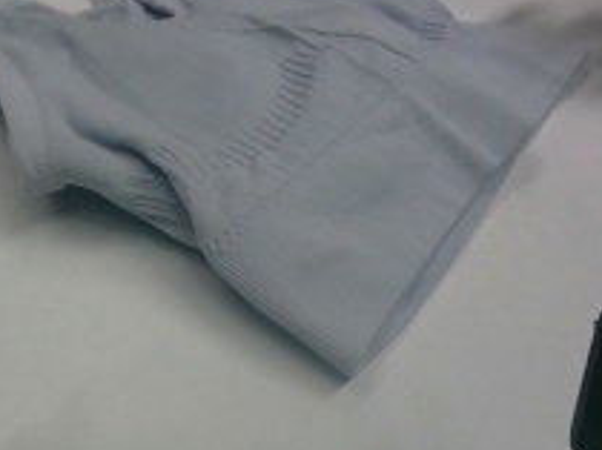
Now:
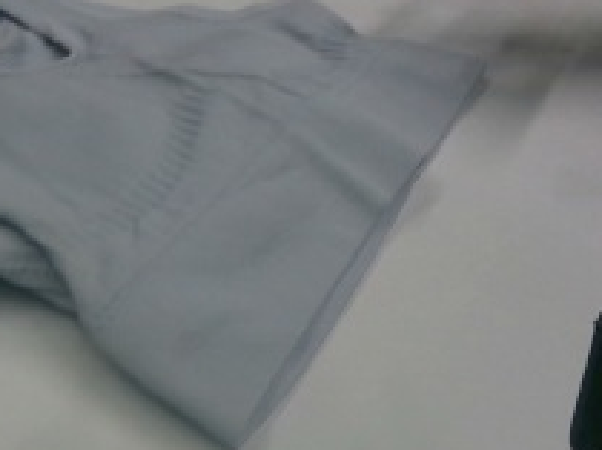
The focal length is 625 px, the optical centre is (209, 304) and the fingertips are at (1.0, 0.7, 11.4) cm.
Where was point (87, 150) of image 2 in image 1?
[202, 93]
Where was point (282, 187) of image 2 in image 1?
[394, 142]
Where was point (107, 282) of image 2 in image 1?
[227, 209]
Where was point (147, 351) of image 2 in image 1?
[266, 276]
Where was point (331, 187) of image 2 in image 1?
[439, 148]
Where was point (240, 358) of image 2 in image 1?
[354, 295]
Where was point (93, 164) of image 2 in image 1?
[208, 106]
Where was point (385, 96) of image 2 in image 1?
[486, 74]
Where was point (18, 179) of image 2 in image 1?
[136, 113]
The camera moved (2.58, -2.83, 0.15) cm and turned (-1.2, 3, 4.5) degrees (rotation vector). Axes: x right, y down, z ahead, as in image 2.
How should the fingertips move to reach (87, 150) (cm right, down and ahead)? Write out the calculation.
Match in image 1: (202, 93)
Lens distortion: small
Corrected for the turn = (202, 93) rotated by (1.2, -3, -4.5) degrees = (152, 80)
Disparity in y = 80 - 150 = -70 px
Pixels from centre = 80 - 304 = -224 px
Depth = (focal length * move down - pixels from centre * move ahead) / disparity = (625 * (-2.83) - (-224) * 0.15) / (-70) = (-1768.75 - (-33.6)) / (-70) = -1735.15 / (-70) = 24.8 cm
Right of the camera = (x - centre x) * depth / focal length = (87 - 209) * 24.8 / 625 = -4.8 cm
Down from the camera = (y - centre y) * depth / focal length = (150 - 304) * 24.8 / 625 = -6.1 cm
From the fingertips = (right, down, depth) - fingertips = (-4.8, -6.1, 24.8) - (1.0, 0.7, 11.4) = (-5.8, -6.8, 13.4) cm
Between the fingers? no
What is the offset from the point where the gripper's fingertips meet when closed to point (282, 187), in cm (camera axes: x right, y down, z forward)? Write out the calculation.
Match in image 1: (394, 142)
Lens distortion: small
Corrected for the turn = (394, 142) rotated by (1.2, -3, -4.5) degrees = (346, 118)
Disparity in y = 118 - 187 = -69 px
Pixels from centre = 118 - 304 = -186 px
Depth = (focal length * move down - pixels from centre * move ahead) / disparity = (625 * (-2.83) - (-186) * 0.15) / (-69) = (-1768.75 - (-27.9)) / (-69) = -1740.85 / (-69) = 25.2 cm
Right of the camera = (x - centre x) * depth / focal length = (282 - 209) * 25.2 / 625 = 2.9 cm
Down from the camera = (y - centre y) * depth / focal length = (187 - 304) * 25.2 / 625 = -4.7 cm
From the fingertips = (right, down, depth) - fingertips = (2.9, -4.7, 25.2) - (1.0, 0.7, 11.4) = (1.9, -5.4, 13.8) cm
Between the fingers? no
